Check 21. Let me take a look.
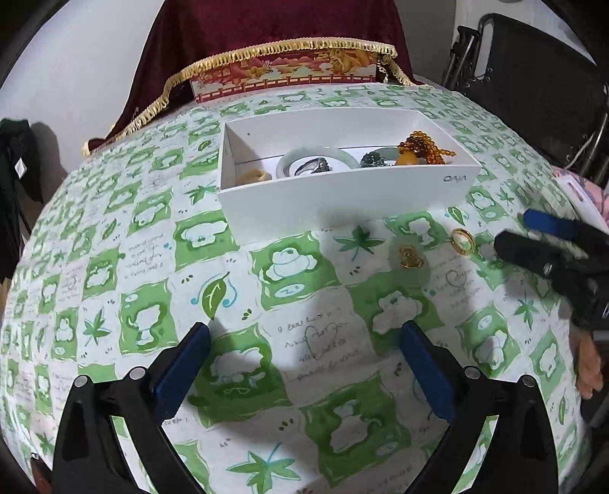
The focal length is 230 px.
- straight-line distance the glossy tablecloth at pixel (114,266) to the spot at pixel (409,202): 22.0 cm
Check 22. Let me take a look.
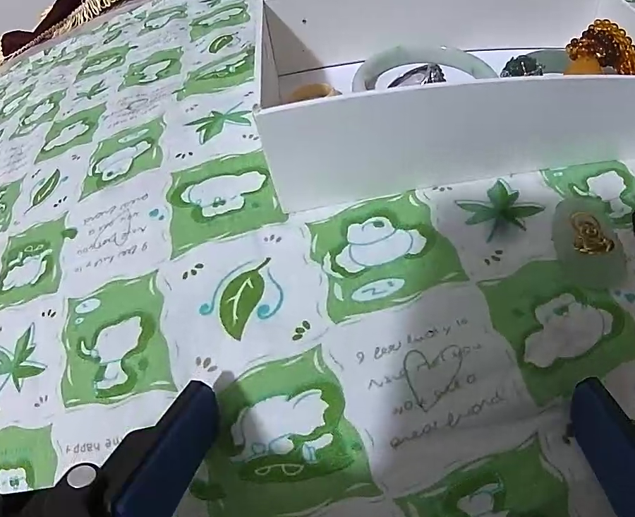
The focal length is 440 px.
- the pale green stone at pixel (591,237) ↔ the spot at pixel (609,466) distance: 8.4 cm
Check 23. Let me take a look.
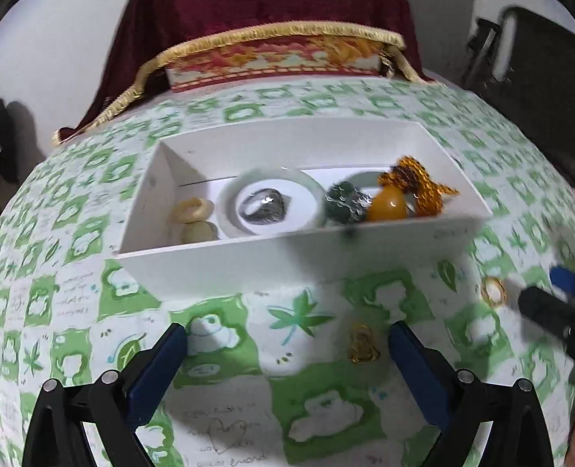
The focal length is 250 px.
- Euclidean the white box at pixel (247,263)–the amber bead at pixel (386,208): 8.2 cm
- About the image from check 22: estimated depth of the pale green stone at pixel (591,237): 12.9 cm
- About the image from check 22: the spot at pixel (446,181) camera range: 15.1 cm
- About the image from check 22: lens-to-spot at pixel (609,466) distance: 7.3 cm
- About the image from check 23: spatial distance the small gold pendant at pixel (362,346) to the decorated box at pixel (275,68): 45.2 cm
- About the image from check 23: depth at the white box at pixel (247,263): 10.1 cm
